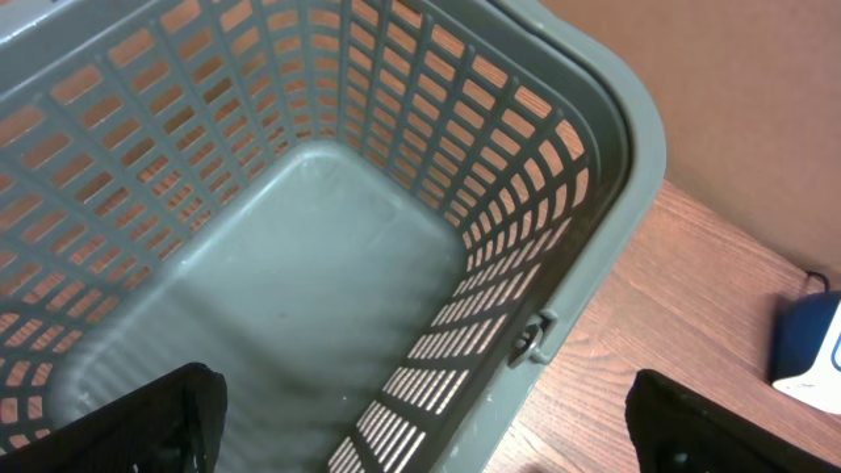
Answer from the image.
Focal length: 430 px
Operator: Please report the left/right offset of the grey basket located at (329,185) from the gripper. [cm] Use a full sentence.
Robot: Measured sideways from the fingers, the position of the grey basket is 10.2 centimetres to the left.
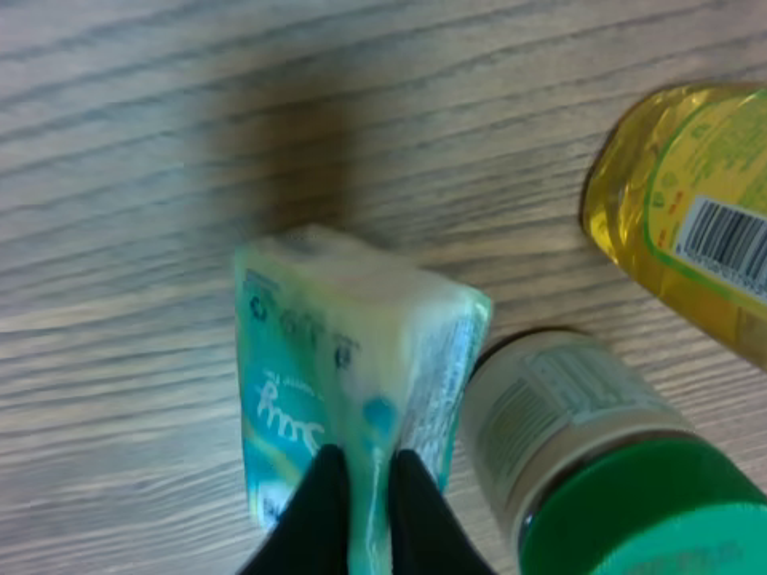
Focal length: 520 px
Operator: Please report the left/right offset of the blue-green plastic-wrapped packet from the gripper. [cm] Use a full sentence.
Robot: Measured sideways from the fingers, the position of the blue-green plastic-wrapped packet is 0.4 centimetres to the left.
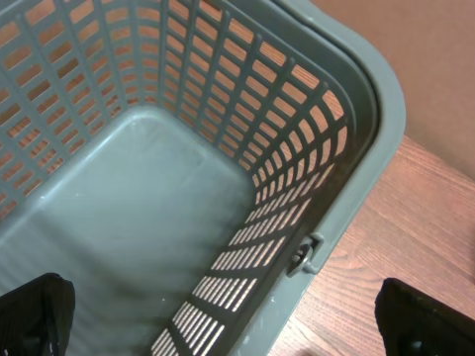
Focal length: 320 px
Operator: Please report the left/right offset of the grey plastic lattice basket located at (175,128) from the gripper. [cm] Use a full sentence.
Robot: Measured sideways from the fingers, the position of the grey plastic lattice basket is 6.9 centimetres to the left.
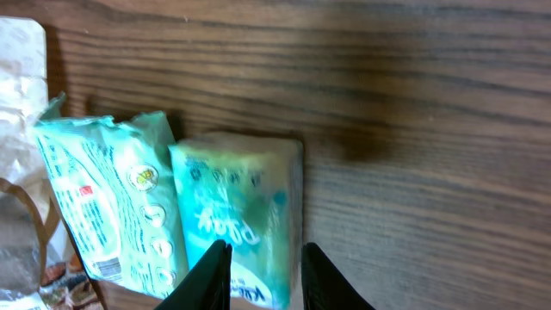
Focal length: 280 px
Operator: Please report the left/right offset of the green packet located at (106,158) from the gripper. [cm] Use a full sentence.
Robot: Measured sideways from the fingers, the position of the green packet located at (106,158) is 6.7 centimetres to the left.
